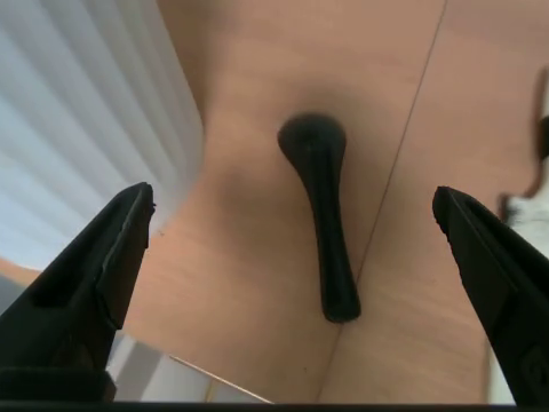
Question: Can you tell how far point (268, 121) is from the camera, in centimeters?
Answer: 26.9 centimeters.

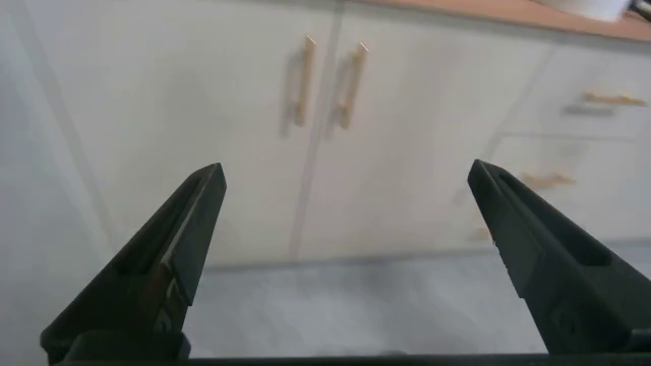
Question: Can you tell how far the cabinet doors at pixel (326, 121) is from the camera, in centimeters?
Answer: 59.8 centimeters.

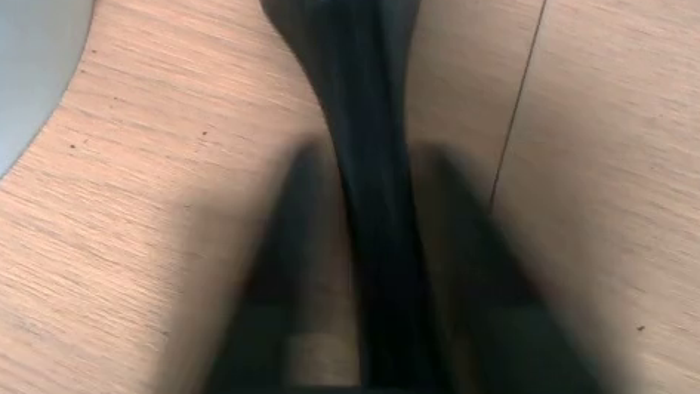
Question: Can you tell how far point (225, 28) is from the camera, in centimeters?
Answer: 13.6 centimeters.

